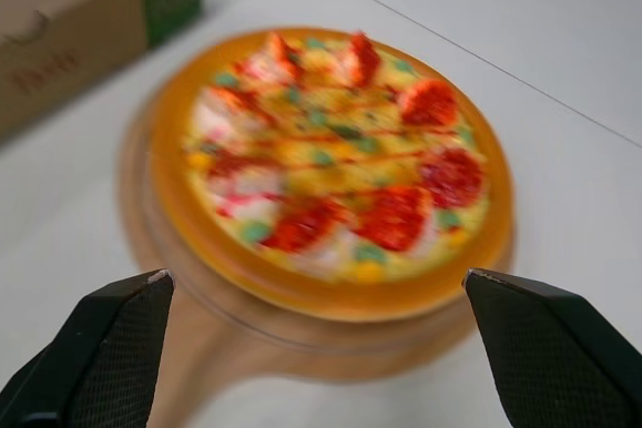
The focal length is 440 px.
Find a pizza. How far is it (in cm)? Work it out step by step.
Location: (335, 158)
Endpoints: (206, 83), (474, 240)
Apparent size = sqrt((474 - 206)^2 + (240 - 83)^2) = 311 px
Actual size: about 14.1 cm
Depth = focal length * actual size / apparent size = 440 * 14.1 / 311 = 19.9 cm
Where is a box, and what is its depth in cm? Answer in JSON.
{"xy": [22, 40], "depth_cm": 19.1}
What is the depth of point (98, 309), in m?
0.071
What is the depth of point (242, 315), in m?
0.172
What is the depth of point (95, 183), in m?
0.199
